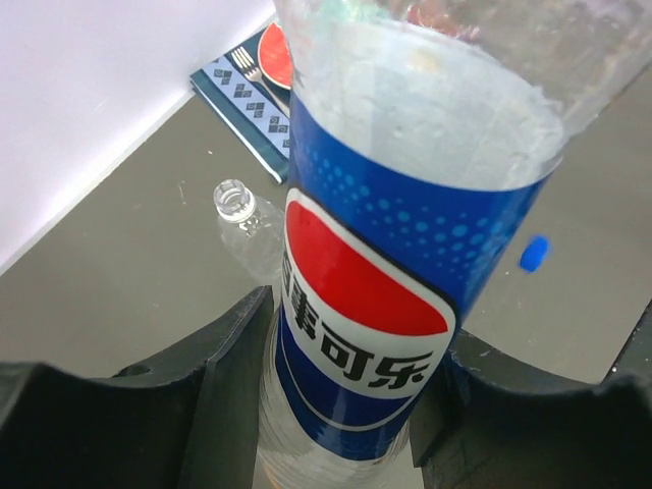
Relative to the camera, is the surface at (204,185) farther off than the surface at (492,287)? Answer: Yep.
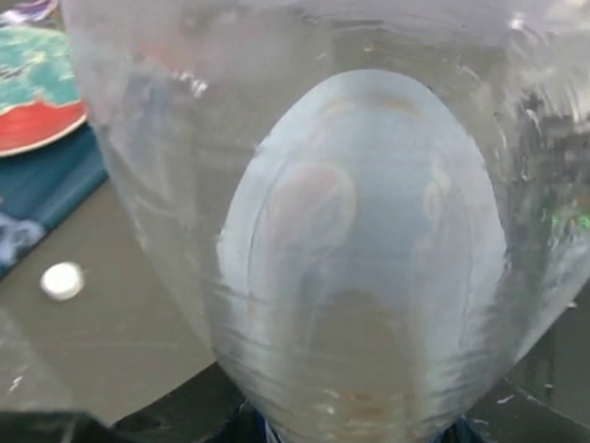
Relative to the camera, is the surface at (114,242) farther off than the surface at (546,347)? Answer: Yep.
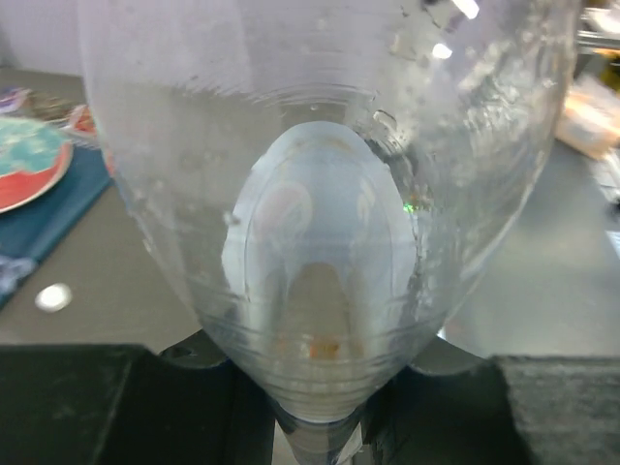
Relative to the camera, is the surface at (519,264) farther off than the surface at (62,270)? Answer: Yep.
